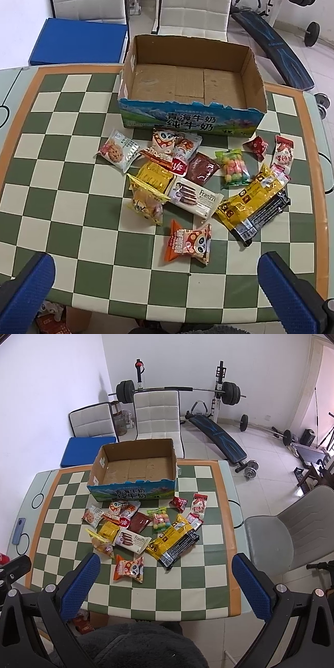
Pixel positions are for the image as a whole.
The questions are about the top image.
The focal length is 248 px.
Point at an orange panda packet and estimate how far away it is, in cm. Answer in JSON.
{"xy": [187, 243], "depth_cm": 44.7}
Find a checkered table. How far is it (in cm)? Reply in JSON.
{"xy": [57, 205], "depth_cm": 51.1}
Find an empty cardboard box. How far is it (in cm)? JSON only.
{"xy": [192, 85], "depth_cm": 62.9}
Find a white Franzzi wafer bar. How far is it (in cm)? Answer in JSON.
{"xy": [194, 195], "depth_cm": 49.2}
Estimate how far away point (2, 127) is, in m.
0.59
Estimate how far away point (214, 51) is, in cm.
59.6
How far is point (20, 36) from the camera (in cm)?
79.8
